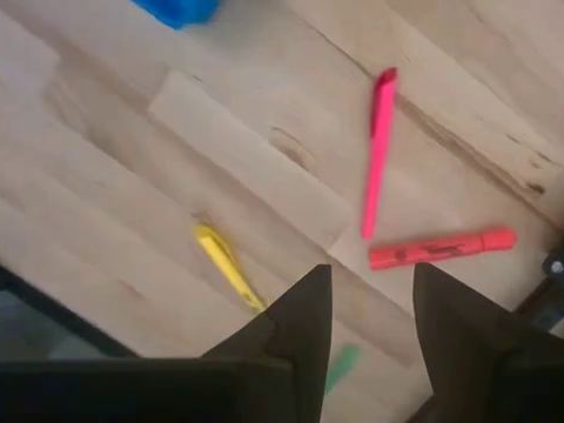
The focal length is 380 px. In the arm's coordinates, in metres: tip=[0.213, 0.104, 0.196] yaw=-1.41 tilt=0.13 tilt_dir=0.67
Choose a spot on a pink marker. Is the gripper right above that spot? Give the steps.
Pink marker: pixel (376, 153)
Spot straight below the gripper: (369, 174)
Offset right in the picture ≈ 0.006 m
Offset up in the picture ≈ 0.017 m
Picture right, in the arm's axes = (cos(yaw), sin(yaw)) = (cos(-1.41), sin(-1.41)) = (0.160, -0.987)
Picture up, in the arm's axes = (-sin(yaw), cos(yaw)) = (0.987, 0.160)
Move = offset right * picture right + offset up * picture up = 0.006 * (0.160, -0.987) + 0.017 * (0.987, 0.160) = (0.018, -0.003) m
New position = tip + move = (0.213, 0.104) + (0.018, -0.003) = (0.231, 0.101) m
Length of the move = sqrt(0.018^2 + (-0.003)^2) = 0.018 m
Lined up (within 0.02 m)? 0.018 < 0.02, so yes
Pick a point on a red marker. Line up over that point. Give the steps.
Red marker: pixel (443, 248)
Spot straight below the gripper: (369, 174)
Offset right in the picture ≈ 0.061 m
Offset up in the picture ≈ -0.059 m
Picture right, in the arm's axes = (cos(yaw), sin(yaw)) = (cos(-1.41), sin(-1.41)) = (0.160, -0.987)
Picture up, in the arm's axes = (-sin(yaw), cos(yaw)) = (0.987, 0.160)
Move = offset right * picture right + offset up * picture up = 0.061 * (0.160, -0.987) + (-0.059) * (0.987, 0.160) = (-0.048, -0.070) m
New position = tip + move = (0.213, 0.104) + (-0.048, -0.070) = (0.165, 0.034) m
Length of the move = sqrt((-0.048)^2 + (-0.070)^2) = 0.085 m
Lined up to begin with (within 0.02 m)? 0.085 >= 0.02, so no
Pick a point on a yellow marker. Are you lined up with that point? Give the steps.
Yellow marker: pixel (227, 264)
Spot straight below the gripper: (369, 174)
Offset right in the picture ≈ -0.121 m
Offset up in the picture ≈ -0.078 m
Picture right, in the arm's axes = (cos(yaw), sin(yaw)) = (cos(-1.41), sin(-1.41)) = (0.160, -0.987)
Picture up, in the arm's axes = (-sin(yaw), cos(yaw)) = (0.987, 0.160)
Move = offset right * picture right + offset up * picture up = -0.121 * (0.160, -0.987) + (-0.078) * (0.987, 0.160) = (-0.096, 0.107) m
New position = tip + move = (0.213, 0.104) + (-0.096, 0.107) = (0.117, 0.211) m
Length of the move = sqrt((-0.096)^2 + 0.107^2) = 0.144 m
Lined up (within 0.02 m)? 0.144 >= 0.02, so no
